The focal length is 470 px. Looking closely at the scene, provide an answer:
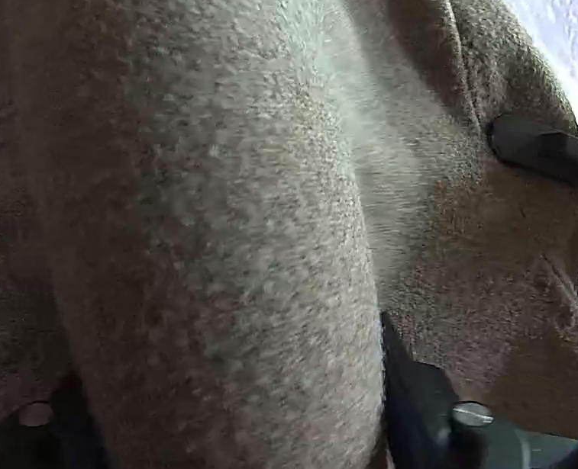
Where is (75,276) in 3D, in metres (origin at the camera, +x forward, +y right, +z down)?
(0.071, -0.034, 0.007)

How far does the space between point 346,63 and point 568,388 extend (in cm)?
14.5

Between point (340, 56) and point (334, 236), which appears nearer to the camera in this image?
point (334, 236)

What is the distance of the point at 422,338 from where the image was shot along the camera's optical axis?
0.477 feet

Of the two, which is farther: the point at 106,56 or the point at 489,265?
the point at 489,265

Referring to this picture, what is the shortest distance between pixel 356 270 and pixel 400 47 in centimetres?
10.0

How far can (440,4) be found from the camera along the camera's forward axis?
0.488ft

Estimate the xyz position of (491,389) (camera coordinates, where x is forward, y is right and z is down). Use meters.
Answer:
(0.154, 0.074, 0.057)

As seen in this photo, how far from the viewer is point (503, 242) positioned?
0.519 feet

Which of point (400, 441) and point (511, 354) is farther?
point (511, 354)

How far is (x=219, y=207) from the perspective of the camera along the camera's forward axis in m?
0.071

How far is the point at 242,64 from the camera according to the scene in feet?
0.246

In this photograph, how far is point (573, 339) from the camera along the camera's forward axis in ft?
0.500

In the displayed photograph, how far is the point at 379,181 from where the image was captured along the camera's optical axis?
0.140 metres

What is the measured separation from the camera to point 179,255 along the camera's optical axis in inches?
2.71

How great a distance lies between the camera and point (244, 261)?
0.072 meters

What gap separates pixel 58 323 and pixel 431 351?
11.1 centimetres

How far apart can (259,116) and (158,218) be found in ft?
0.078

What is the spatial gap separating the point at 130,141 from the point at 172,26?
2.1 cm

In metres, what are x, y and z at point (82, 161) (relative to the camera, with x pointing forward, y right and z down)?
(0.069, -0.033, -0.011)

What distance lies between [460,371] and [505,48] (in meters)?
0.125

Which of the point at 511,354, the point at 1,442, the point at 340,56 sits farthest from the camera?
the point at 511,354

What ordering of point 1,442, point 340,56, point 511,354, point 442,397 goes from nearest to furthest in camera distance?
point 1,442 < point 442,397 < point 340,56 < point 511,354
